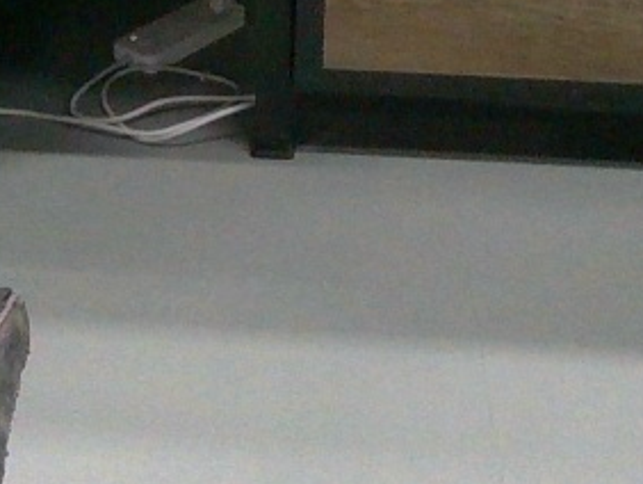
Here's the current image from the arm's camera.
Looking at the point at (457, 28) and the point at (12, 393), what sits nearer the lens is the point at (12, 393).
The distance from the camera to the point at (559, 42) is 95 centimeters.
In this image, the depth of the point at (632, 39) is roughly 94 centimeters.
